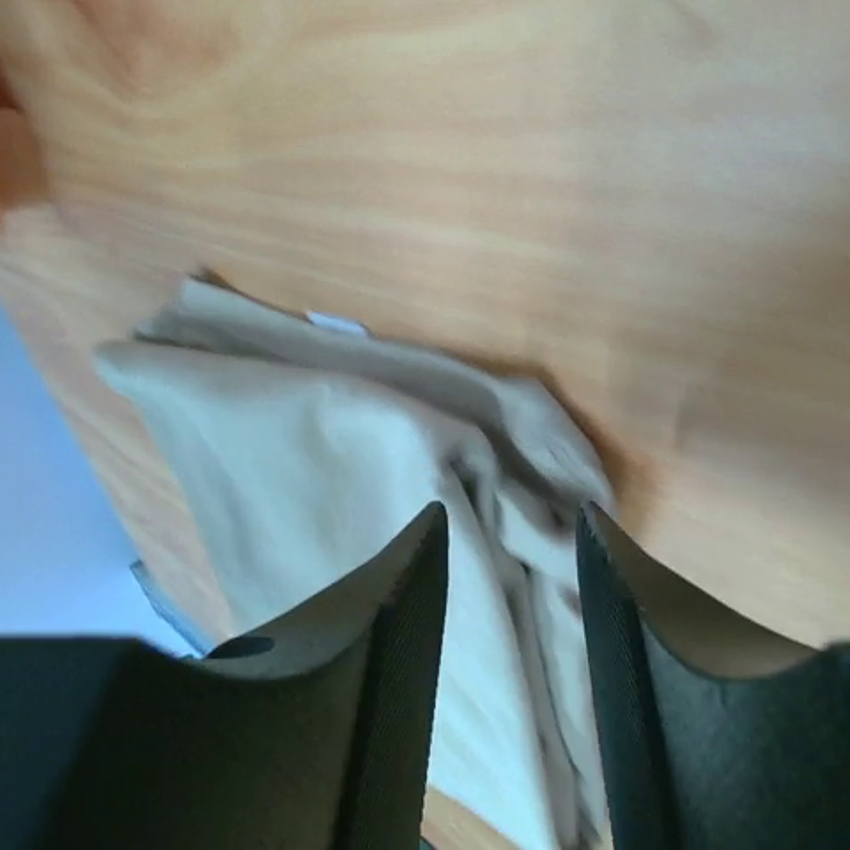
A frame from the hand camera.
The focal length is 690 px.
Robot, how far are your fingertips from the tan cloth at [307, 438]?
approx 101 mm
